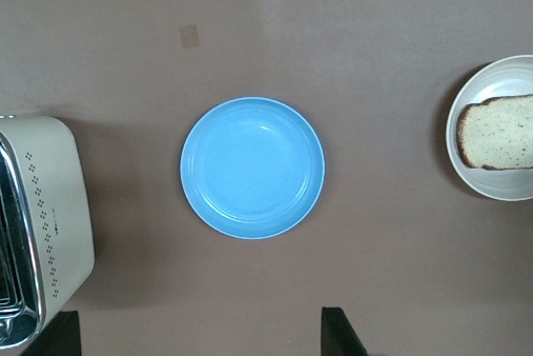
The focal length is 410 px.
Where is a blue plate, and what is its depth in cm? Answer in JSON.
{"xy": [252, 169], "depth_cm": 57.9}
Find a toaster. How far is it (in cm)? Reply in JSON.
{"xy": [47, 212], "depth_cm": 45.8}
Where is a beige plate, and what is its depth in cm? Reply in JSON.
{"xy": [510, 185], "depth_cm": 57.2}
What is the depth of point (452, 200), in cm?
59.0
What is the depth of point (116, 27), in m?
0.56
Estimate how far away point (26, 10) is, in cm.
55.9
